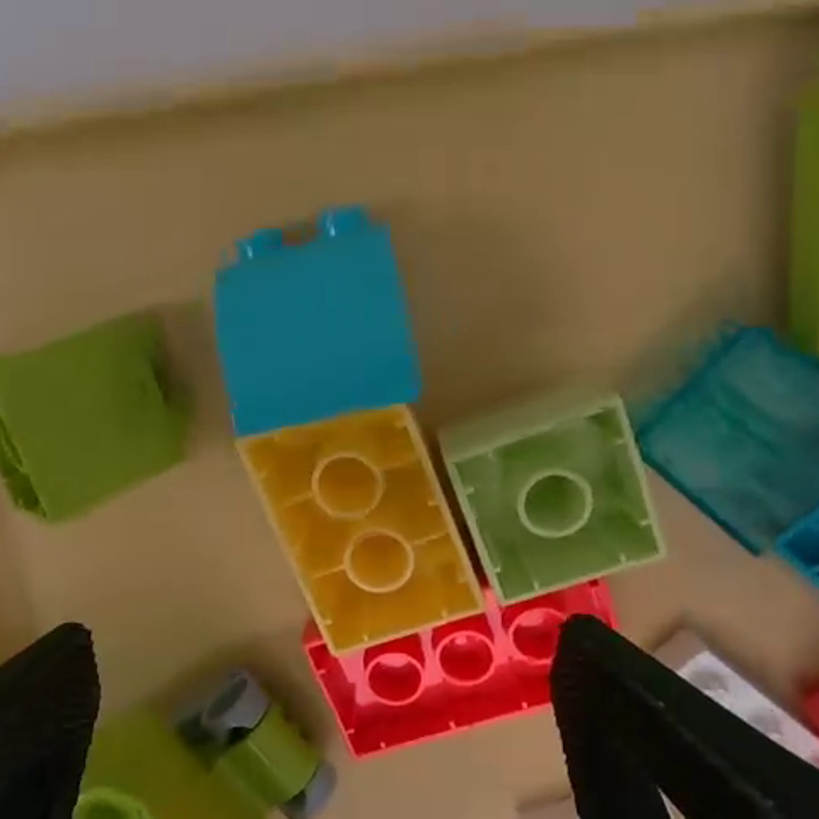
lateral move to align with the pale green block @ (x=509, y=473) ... 1.4 in right.
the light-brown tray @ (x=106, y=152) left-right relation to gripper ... Left.
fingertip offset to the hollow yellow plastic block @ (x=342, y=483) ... 0.1 in right, 0.1 in up, 1.7 in forward.
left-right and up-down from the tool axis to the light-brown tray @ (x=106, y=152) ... 1.8 in left, 2.4 in up.
